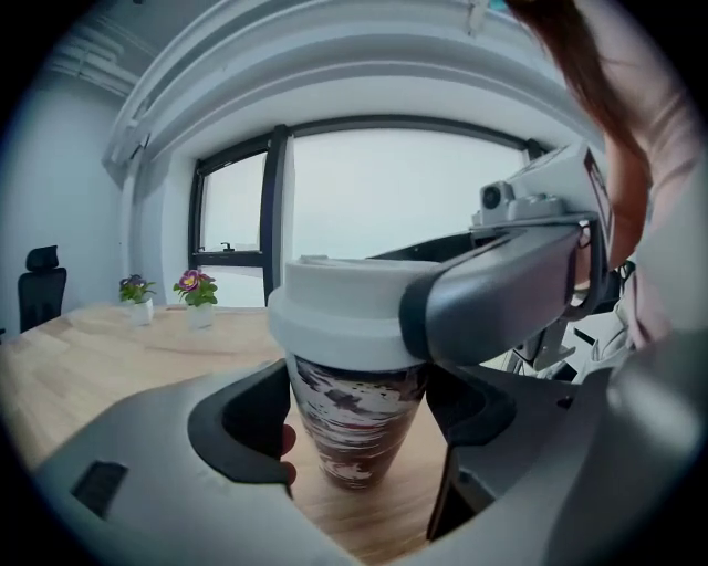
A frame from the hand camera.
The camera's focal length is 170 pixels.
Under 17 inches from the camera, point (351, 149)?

No.

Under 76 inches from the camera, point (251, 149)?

Yes.

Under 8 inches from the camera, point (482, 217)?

Yes.

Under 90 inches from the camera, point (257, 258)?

Yes.

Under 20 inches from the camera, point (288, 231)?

No.

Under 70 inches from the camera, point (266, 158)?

Yes.

